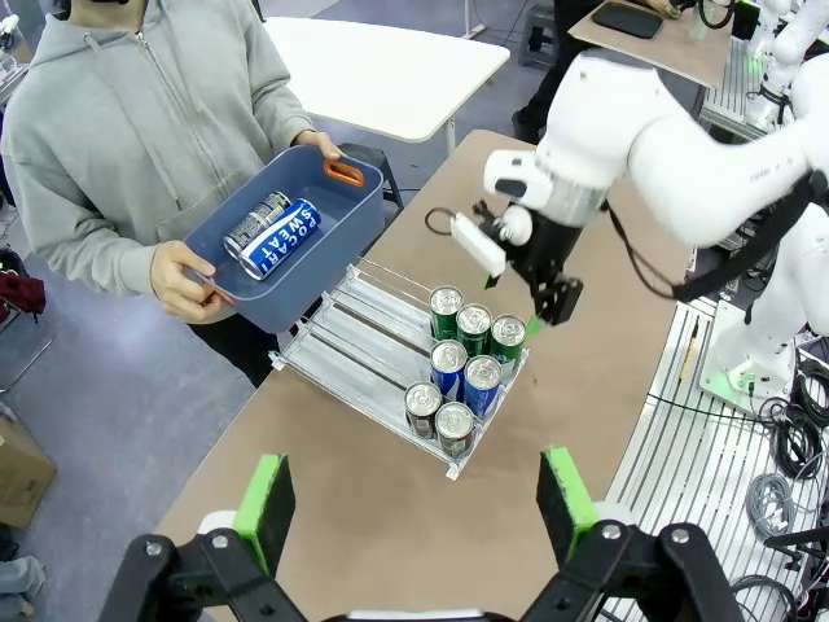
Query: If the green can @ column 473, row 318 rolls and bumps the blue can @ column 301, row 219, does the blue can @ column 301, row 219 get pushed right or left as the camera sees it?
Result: left
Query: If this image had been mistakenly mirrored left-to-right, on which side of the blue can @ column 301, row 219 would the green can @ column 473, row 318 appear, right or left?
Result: left
